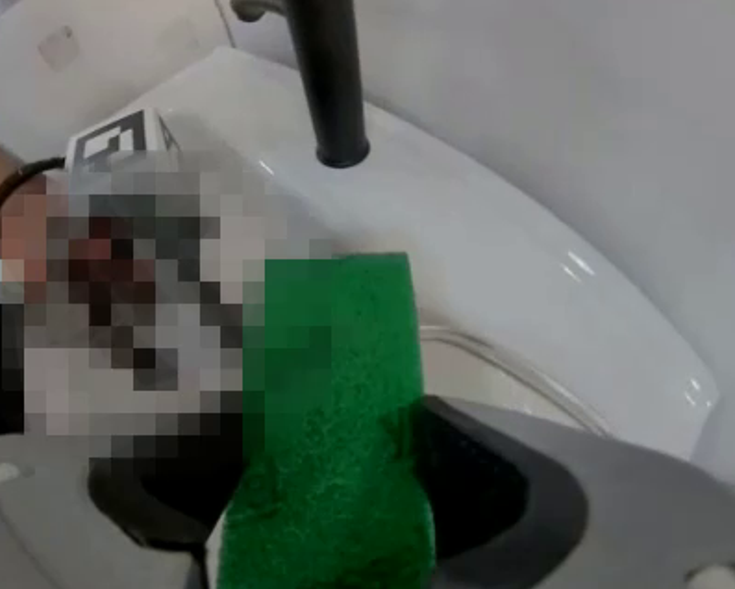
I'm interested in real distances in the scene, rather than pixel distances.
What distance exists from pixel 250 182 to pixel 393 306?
181 millimetres

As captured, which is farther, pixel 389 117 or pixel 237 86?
pixel 237 86

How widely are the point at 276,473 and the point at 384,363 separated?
0.172 feet

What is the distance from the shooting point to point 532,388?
145mm

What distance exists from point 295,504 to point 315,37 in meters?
0.210

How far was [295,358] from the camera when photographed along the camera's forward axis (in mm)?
96

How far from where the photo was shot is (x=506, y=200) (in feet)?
0.584

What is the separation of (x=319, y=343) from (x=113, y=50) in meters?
0.516

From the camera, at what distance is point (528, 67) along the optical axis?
0.395ft

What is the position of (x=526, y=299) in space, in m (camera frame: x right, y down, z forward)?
(0.096, 0.005, 0.160)

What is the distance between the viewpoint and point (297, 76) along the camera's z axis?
0.239 m

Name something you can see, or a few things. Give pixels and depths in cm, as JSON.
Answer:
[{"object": "green-and-yellow sponge", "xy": [332, 430], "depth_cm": 9.0}]

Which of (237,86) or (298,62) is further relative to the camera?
(237,86)

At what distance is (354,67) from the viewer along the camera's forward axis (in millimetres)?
135

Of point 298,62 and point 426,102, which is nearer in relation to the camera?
point 298,62

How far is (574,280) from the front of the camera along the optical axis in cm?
15.9

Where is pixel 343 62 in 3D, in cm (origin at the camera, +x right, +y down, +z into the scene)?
(-1.1, -13.3, 12.7)

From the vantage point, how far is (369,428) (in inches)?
3.56
